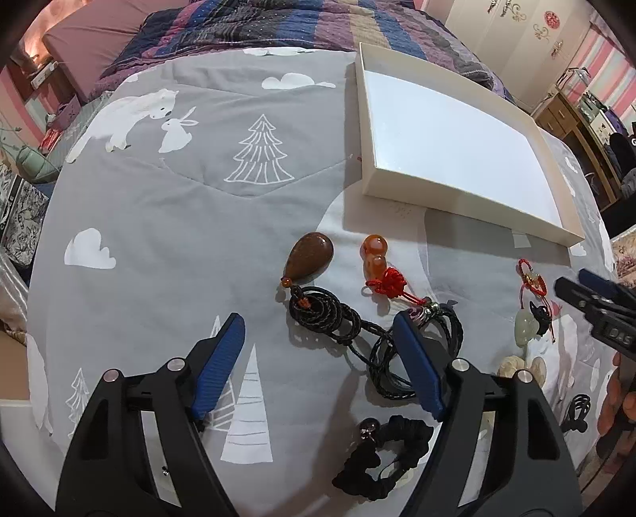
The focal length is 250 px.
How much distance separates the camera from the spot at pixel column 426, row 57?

28.7 inches

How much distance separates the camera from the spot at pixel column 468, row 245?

7.1 inches

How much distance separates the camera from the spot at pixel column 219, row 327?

5.5 inches

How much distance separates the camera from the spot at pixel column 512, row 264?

7.1 inches

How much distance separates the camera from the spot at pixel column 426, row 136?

8.6 inches

